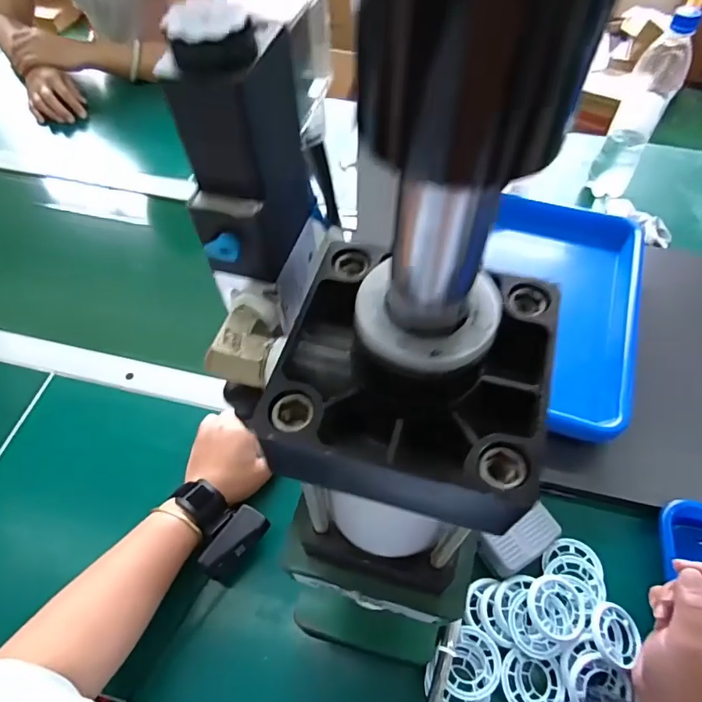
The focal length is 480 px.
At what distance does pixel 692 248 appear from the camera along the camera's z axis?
78.9 cm

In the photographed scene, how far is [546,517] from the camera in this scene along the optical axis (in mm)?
464

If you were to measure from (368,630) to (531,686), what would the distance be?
0.158 meters

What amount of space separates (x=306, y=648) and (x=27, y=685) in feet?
0.759

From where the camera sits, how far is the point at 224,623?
0.433m

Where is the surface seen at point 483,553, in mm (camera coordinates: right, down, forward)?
(129, 199, 444)

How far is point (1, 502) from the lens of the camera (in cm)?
53.4

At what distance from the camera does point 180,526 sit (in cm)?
42.3

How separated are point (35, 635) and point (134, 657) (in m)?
0.094

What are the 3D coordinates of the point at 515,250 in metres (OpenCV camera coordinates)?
(0.243, -0.143, 0.727)

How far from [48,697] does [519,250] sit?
2.372ft

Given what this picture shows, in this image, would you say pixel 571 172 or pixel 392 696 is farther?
pixel 571 172

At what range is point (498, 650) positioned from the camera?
0.400 meters

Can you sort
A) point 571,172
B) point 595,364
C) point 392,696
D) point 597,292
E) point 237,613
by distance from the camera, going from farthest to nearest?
point 571,172
point 597,292
point 595,364
point 237,613
point 392,696

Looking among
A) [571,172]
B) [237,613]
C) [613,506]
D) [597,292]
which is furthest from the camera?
[571,172]

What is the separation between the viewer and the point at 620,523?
0.489 m

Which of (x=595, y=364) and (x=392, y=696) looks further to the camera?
(x=595, y=364)

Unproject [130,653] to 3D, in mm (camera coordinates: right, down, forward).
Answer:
(-191, 263, 385)

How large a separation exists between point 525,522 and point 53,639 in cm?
41.2

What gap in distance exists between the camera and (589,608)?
1.374 ft

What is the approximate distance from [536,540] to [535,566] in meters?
0.031

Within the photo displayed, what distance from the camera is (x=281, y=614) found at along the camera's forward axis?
1.453 ft
